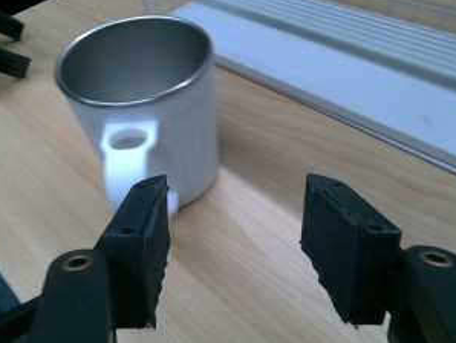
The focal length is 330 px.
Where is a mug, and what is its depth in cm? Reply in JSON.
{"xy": [133, 71], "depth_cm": 20.8}
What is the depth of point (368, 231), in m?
0.069
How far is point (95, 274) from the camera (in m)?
0.063
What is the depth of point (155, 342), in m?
0.185
